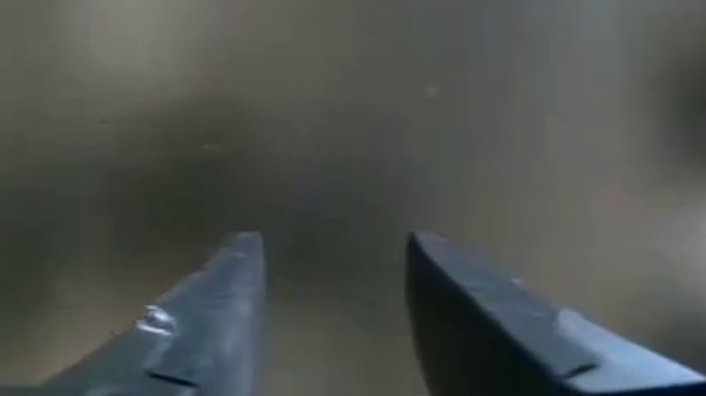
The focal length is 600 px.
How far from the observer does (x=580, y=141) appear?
0.171m

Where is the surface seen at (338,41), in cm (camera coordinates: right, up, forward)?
(-0.4, 3.9, 14.9)

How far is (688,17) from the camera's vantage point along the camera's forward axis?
0.179 meters

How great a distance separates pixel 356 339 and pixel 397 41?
3.02 inches

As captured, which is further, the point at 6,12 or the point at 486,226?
the point at 486,226

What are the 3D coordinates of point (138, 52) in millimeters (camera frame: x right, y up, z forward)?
(-50, 34, 136)

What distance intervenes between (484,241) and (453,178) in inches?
0.75

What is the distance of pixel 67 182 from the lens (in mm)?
133

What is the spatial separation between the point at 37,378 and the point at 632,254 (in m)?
0.159

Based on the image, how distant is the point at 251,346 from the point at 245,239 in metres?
0.022

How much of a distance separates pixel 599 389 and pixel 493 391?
0.053 ft

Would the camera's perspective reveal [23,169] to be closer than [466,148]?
Yes

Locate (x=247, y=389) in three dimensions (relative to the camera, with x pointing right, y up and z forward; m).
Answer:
(-0.015, -0.026, 0.084)

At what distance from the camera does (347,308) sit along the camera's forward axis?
0.155 m

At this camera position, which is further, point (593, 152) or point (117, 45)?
point (593, 152)

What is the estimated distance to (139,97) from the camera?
13.6 cm

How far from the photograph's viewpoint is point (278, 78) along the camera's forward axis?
0.146 metres

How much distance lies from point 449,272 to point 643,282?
0.115m

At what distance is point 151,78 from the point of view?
0.137 m

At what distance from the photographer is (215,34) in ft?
0.461

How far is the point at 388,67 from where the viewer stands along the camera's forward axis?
0.154 meters
